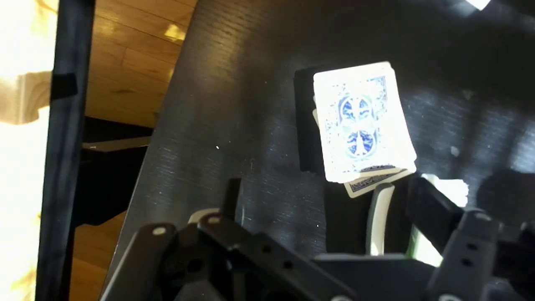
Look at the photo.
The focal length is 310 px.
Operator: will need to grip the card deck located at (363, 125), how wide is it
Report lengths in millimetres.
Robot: about 77 millimetres
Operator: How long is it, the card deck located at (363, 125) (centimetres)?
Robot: about 11.2 centimetres
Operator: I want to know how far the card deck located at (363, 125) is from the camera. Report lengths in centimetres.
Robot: about 27.1 centimetres
